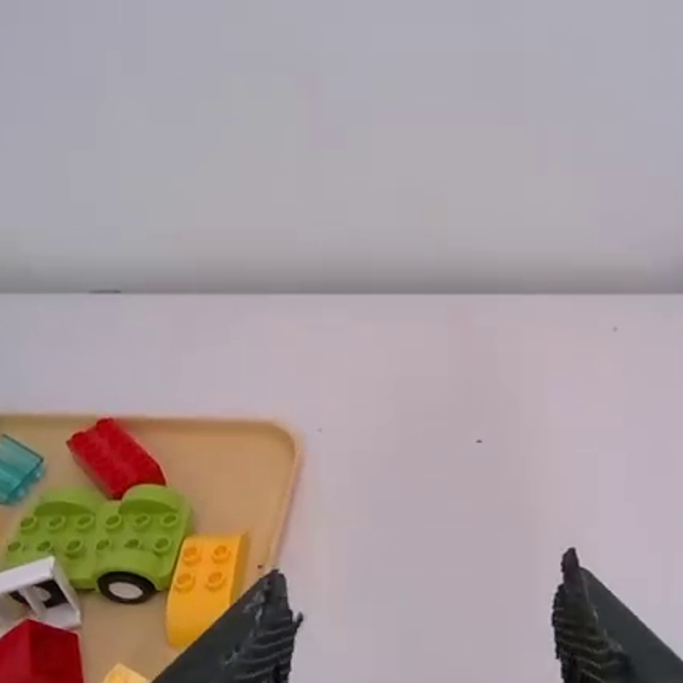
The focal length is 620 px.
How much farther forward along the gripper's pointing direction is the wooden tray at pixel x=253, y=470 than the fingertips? 26.0 cm or so.
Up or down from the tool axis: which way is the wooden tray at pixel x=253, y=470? To aim directly at the wooden tray at pixel x=253, y=470, the end effector must shift, in its own frame, down.
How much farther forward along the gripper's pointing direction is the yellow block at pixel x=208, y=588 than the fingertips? 16.3 cm or so.
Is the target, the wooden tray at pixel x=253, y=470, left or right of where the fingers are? From what I can see, left.
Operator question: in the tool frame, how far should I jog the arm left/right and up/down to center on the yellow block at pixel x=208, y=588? Move the gripper 10.4 cm to the left and 15.8 cm down.
